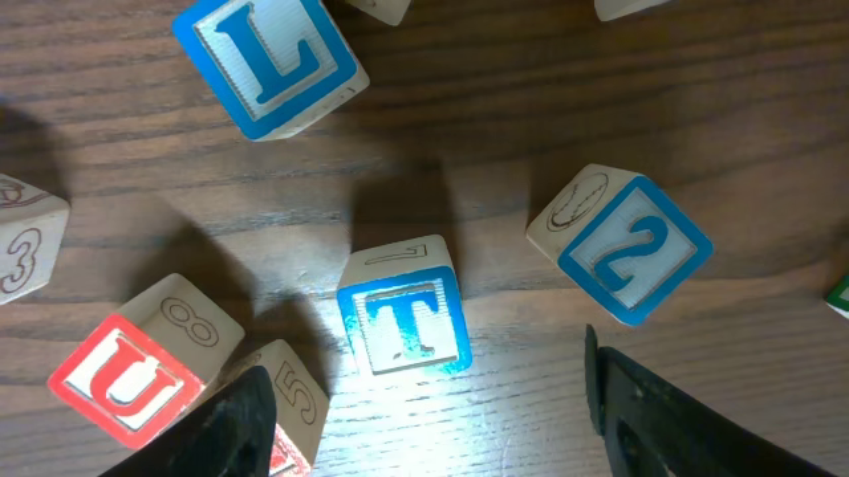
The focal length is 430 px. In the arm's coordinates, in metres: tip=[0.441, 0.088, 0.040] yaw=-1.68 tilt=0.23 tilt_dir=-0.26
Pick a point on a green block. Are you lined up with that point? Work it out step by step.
Green block: at (839, 297)
Going straight down, the gripper lands at: (417, 356)
Offset right in the image: about 0.139 m
Offset up in the image: about 0.006 m
Image right, in the arm's axes = (cos(yaw), sin(yaw)) = (cos(-1.68), sin(-1.68)) = (-0.109, -0.994)
Image up, in the arm's axes = (-sin(yaw), cos(yaw)) = (0.994, -0.109)
Move = offset right * image right + offset up * image up = 0.139 * (-0.109, -0.994) + 0.006 * (0.994, -0.109) = (-0.009, -0.139) m
New position = tip + move = (0.441, 0.088) + (-0.009, -0.139) = (0.432, -0.051) m
Distance to move = sqrt((-0.009)^2 + (-0.139)^2) = 0.139 m
Lined up (within 0.02 m)? 0.139 >= 0.02, so no
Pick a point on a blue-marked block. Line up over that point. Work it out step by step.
Blue-marked block: at (269, 53)
Going straight down, the gripper lands at: (417, 356)
Offset right in the image: about -0.032 m
Offset up in the image: about 0.074 m
Image right, in the arm's axes = (cos(yaw), sin(yaw)) = (cos(-1.68), sin(-1.68)) = (-0.109, -0.994)
Image up, in the arm's axes = (-sin(yaw), cos(yaw)) = (0.994, -0.109)
Move = offset right * image right + offset up * image up = -0.032 * (-0.109, -0.994) + 0.074 * (0.994, -0.109) = (0.077, 0.024) m
New position = tip + move = (0.441, 0.088) + (0.077, 0.024) = (0.518, 0.112) m
Distance to move = sqrt(0.077^2 + 0.024^2) = 0.081 m
Lined up before moving (within 0.02 m)? 0.081 >= 0.02, so no
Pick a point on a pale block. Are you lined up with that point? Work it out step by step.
Pale block: at (612, 231)
Going straight down, the gripper lands at: (417, 356)
Offset right in the image: about 0.048 m
Offset up in the image: about 0.034 m
Image right, in the arm's axes = (cos(yaw), sin(yaw)) = (cos(-1.68), sin(-1.68)) = (-0.109, -0.994)
Image up, in the arm's axes = (-sin(yaw), cos(yaw)) = (0.994, -0.109)
Move = offset right * image right + offset up * image up = 0.048 * (-0.109, -0.994) + 0.034 * (0.994, -0.109) = (0.029, -0.051) m
New position = tip + move = (0.441, 0.088) + (0.029, -0.051) = (0.470, 0.037) m
Distance to move = sqrt(0.029^2 + (-0.051)^2) = 0.059 m
Lined up (within 0.02 m)? 0.059 >= 0.02, so no
